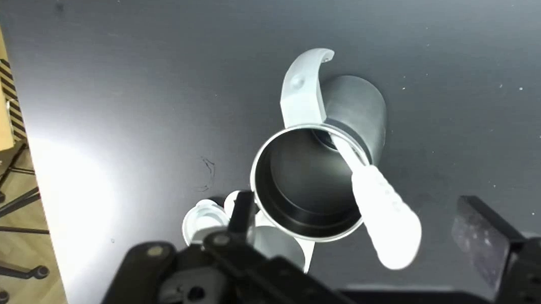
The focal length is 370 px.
Give me the range from the camera to the spot at pixel (411, 272).
A. 23.4 centimetres B. 11.1 centimetres C. 104.1 centimetres D. 49.3 centimetres
D.

How far from the spot at pixel (129, 178) is the spot at pixel (487, 122)?
A. 49.9 centimetres B. 24.6 centimetres C. 204.8 centimetres D. 101.1 centimetres
A.

Of the spot at pixel (129, 178) and the spot at pixel (487, 122), which sits deeper in the scene?
A. the spot at pixel (487, 122) B. the spot at pixel (129, 178)
B.

From the spot at pixel (489, 189), how far is the spot at pixel (385, 33)?
A. 46.7 centimetres B. 10.6 centimetres C. 5.1 centimetres D. 22.3 centimetres
D.

what is distance of the spot at pixel (507, 234) to the camera
A. 12.2 centimetres B. 6.7 centimetres
A.

Using depth, how far is the spot at pixel (507, 234) from the spot at pixel (353, 61)?
A. 67.9 centimetres B. 33.9 centimetres
B.

How far away from the viewer does the spot at pixel (385, 33) sit?
A. 65.9 centimetres B. 104.6 centimetres C. 26.1 centimetres D. 41.5 centimetres
D.

Tell me how far into the scene the spot at pixel (489, 189) sits, measured from the camera.
A. 43.1 centimetres B. 179.4 centimetres C. 365.9 centimetres D. 88.0 centimetres
A.

